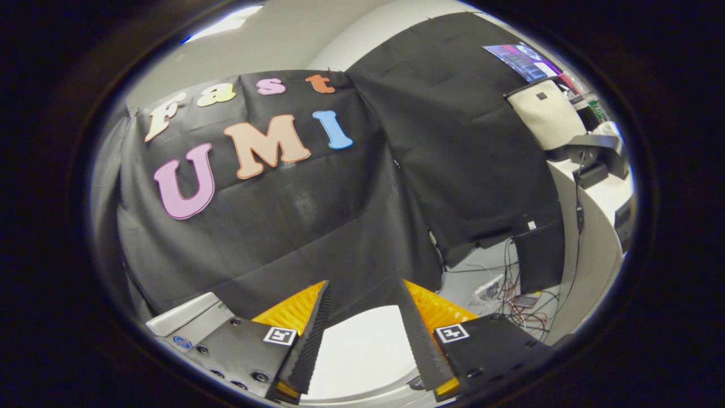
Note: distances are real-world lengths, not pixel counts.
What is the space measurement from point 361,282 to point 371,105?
3.889ft

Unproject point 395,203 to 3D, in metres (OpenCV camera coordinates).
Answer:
(0.150, -0.047, 0.966)

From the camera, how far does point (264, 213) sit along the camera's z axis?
61.2cm

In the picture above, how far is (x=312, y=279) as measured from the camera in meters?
0.652

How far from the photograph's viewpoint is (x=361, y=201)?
0.875 metres

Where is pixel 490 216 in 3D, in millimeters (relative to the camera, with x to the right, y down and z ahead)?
(720, 31, 909)

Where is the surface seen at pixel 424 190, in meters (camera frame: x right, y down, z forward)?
(0.343, -0.145, 1.052)

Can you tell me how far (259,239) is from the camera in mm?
582

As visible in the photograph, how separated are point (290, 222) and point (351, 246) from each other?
0.283 meters

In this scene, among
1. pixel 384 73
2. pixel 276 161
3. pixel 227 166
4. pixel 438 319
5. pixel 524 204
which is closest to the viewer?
pixel 438 319

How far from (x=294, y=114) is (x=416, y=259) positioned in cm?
104.6

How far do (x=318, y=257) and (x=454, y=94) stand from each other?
1.187m

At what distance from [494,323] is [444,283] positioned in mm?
1057

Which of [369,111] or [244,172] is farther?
[369,111]

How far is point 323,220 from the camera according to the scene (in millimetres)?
746

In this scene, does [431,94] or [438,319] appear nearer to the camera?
[438,319]

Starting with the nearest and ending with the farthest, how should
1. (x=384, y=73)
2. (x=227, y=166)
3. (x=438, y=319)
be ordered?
(x=438, y=319) < (x=227, y=166) < (x=384, y=73)

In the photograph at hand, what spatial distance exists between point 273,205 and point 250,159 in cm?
23.9

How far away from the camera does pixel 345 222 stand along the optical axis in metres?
0.804

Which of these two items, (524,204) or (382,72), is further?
(382,72)

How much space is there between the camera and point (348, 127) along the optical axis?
91.6cm

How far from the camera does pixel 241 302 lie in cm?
46.5

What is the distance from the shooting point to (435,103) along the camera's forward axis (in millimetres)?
837
